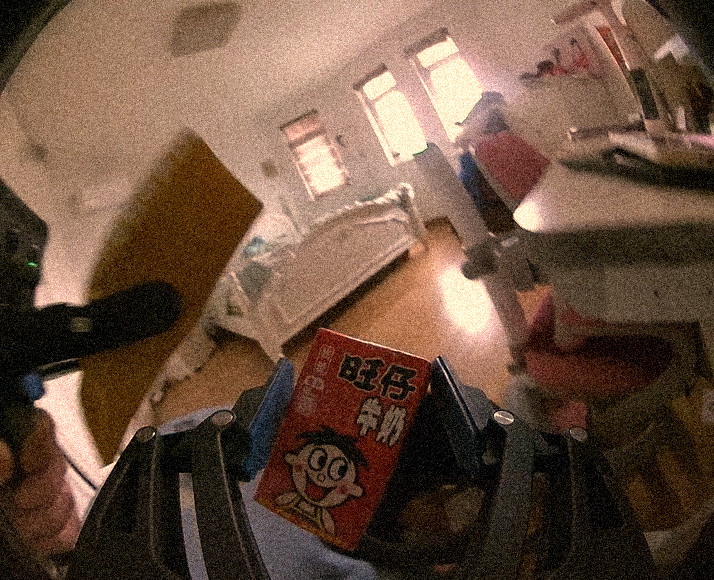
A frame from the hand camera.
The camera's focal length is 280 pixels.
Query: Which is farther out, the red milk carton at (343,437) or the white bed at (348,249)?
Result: the white bed
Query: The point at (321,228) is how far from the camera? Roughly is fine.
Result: 1.9 m
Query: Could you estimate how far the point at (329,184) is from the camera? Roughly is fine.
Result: 4.0 m
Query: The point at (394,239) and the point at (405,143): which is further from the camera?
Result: the point at (405,143)
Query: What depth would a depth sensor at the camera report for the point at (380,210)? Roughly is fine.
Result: 2.4 m
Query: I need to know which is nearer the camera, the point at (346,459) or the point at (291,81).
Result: the point at (346,459)
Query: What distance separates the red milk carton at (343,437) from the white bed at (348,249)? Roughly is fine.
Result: 2.1 m
